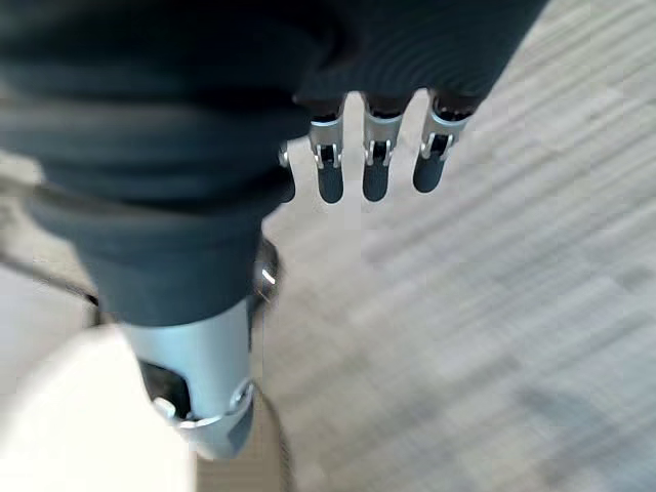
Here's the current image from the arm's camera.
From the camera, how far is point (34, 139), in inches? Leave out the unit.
1.6

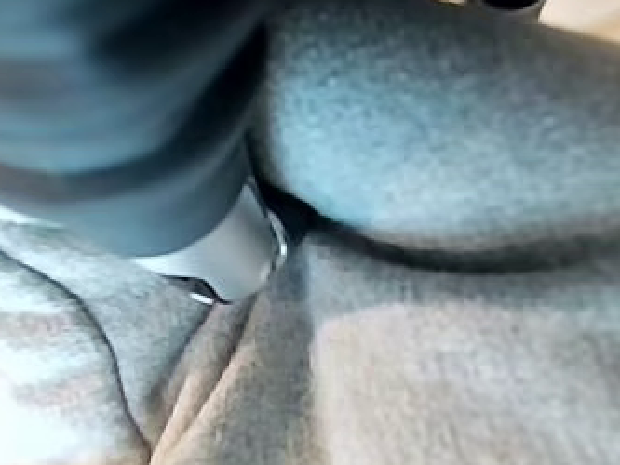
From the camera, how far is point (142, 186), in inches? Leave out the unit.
2.7

